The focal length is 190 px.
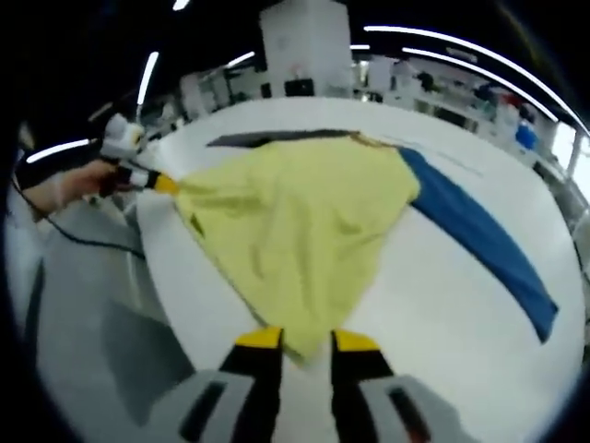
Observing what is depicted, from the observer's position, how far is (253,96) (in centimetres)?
430.0

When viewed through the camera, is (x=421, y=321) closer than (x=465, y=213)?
Yes

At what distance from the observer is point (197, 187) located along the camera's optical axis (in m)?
0.30

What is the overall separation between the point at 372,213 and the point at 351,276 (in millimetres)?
88

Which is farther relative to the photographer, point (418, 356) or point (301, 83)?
point (301, 83)

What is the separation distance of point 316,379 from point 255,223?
0.609ft

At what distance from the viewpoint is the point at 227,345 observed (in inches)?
5.51

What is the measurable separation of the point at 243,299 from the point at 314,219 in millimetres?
115

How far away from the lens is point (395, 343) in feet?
0.42

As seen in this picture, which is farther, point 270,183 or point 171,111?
point 171,111

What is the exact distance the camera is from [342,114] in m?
0.62

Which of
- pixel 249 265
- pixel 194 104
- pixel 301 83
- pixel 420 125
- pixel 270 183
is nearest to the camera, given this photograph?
pixel 249 265

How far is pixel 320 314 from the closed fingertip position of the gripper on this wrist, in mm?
23

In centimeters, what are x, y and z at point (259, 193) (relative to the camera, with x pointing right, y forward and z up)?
(-6.3, 26.5, 6.3)

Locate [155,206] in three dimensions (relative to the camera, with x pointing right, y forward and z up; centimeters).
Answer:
(-31.8, 32.1, 6.8)

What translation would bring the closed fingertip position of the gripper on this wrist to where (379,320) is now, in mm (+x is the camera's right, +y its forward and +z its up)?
(52, 16, -14)

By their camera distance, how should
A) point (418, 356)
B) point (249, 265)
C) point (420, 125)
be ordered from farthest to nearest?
point (420, 125), point (249, 265), point (418, 356)

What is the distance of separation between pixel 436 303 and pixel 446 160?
37.5 centimetres

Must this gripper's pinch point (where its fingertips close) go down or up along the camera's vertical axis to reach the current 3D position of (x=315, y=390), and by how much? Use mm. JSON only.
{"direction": "down", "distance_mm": 58}

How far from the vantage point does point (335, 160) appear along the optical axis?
0.32m

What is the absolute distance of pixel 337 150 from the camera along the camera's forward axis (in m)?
0.35

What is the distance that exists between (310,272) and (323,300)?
2.9 centimetres

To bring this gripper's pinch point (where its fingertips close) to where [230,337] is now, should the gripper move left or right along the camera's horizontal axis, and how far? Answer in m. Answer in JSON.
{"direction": "left", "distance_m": 0.075}

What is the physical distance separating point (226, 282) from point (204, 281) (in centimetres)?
2.8

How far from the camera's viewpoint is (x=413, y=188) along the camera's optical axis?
9.36 inches

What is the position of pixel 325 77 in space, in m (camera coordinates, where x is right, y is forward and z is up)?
(0.317, 2.045, 2.285)

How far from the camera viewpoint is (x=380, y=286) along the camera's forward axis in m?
0.17
